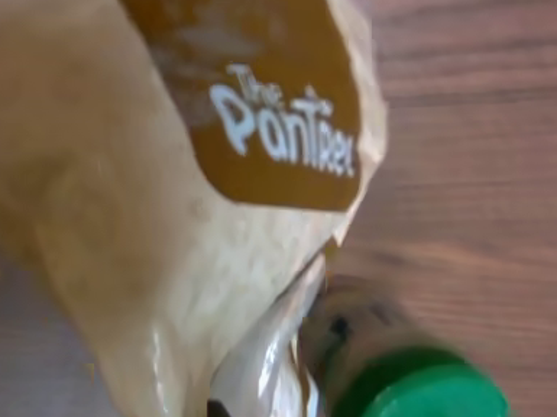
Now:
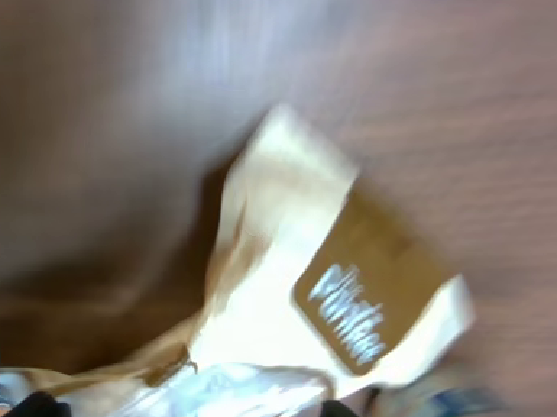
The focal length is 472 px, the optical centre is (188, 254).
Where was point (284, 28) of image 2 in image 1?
out of view
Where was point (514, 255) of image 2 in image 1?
[513, 206]
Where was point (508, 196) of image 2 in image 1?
[509, 147]
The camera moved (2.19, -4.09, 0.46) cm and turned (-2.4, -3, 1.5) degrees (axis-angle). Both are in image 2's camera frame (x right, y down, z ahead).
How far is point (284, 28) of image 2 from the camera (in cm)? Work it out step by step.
Match in image 1: out of view, so can't triangulate
Depth by eye ~ 18.3 cm
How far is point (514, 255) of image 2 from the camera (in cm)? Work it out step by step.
Match in image 1: (513, 206)
Lens distortion: small
Without the rotation = (513, 206) rotated by (2.4, 3, -1.5) degrees = (551, 174)
Shift in y = 174 - 255 = -81 px
Pixels from centre = 174 - 254 = -80 px
Depth = (focal length * move down - pixels from centre * move ahead) / shift = (472 * (-4.09) - (-80) * 0.46) / (-81) = (-1930.48 - (-36.8)) / (-81) = -1893.68 / (-81) = 23.4 cm
